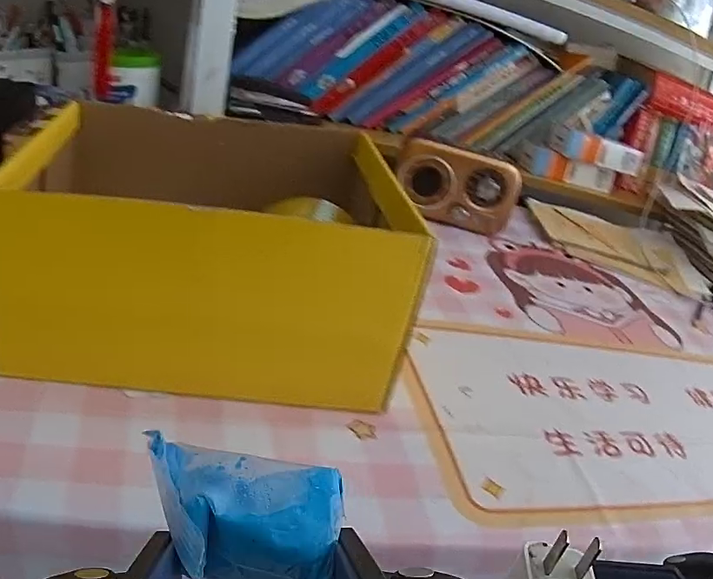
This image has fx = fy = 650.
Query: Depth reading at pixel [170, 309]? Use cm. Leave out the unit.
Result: 33.0
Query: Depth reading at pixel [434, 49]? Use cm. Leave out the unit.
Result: 85.9
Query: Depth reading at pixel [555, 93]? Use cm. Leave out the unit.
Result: 91.1
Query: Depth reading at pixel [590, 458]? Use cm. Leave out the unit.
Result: 40.5
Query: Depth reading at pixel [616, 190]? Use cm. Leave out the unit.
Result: 95.4
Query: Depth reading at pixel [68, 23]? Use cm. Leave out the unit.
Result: 83.8
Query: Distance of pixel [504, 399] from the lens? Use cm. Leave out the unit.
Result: 43.9
